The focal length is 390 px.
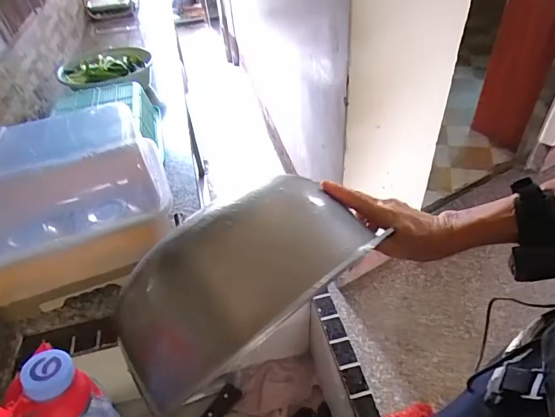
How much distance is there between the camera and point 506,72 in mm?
1521

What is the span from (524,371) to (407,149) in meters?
0.902

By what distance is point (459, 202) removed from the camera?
155.5 cm

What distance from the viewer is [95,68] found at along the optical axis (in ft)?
3.649

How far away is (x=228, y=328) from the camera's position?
0.375 metres

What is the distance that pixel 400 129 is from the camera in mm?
1121

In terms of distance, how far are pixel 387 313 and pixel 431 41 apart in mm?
870

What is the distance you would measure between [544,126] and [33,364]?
1.768 meters

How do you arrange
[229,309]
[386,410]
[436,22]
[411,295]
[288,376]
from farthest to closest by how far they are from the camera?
1. [411,295]
2. [386,410]
3. [436,22]
4. [288,376]
5. [229,309]

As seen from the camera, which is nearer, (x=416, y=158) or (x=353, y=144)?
(x=353, y=144)

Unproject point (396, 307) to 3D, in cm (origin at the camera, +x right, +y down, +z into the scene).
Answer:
(42.0, 34.7, 136.8)

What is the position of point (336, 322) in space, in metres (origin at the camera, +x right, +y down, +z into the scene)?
(0.094, 0.182, 0.621)

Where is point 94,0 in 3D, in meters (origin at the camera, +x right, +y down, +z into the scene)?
(-0.783, -0.889, 1.665)

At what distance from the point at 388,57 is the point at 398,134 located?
23.0 cm

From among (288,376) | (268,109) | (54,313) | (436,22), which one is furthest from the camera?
(268,109)

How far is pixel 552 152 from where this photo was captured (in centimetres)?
156.2

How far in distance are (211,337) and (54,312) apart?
0.413m

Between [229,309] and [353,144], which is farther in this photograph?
[353,144]

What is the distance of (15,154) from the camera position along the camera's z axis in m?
0.675

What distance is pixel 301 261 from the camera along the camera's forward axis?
1.267ft

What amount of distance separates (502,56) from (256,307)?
1.518 m

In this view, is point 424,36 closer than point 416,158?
Yes

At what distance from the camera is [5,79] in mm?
910
